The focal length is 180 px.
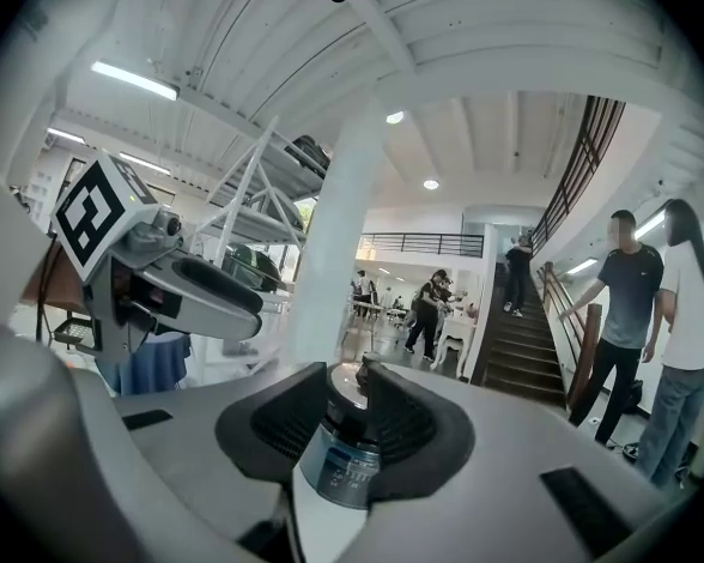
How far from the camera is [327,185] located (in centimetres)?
107.5

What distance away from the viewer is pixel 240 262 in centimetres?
89.4

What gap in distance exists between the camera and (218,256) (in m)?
0.74

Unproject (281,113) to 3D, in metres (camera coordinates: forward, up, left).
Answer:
(1.525, 1.930, 0.797)

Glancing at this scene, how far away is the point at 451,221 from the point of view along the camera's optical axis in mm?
6371

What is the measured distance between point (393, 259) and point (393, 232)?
47.85 inches

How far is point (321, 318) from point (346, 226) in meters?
0.56

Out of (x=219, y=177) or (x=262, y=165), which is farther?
(x=219, y=177)

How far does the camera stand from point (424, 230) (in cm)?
691.5

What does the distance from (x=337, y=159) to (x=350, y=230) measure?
50.7 cm

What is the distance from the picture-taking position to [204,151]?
7.261 feet

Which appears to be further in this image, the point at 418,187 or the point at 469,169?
the point at 418,187

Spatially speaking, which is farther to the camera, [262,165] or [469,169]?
[469,169]

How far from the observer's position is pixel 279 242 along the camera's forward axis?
5.150 ft

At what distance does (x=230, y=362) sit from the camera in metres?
0.88

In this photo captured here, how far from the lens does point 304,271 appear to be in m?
1.03

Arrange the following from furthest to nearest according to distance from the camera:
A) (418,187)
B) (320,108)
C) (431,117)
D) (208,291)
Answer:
(418,187)
(431,117)
(320,108)
(208,291)

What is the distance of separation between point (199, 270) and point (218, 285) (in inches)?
1.09

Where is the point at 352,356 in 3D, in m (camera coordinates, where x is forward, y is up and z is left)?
(2.541, -1.091, -0.012)

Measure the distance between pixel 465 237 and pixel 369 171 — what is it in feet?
21.41

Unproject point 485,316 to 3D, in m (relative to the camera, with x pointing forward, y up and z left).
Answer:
(2.027, -0.466, -1.715)

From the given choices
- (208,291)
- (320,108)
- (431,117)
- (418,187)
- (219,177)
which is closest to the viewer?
(208,291)

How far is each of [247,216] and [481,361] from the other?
2827 mm
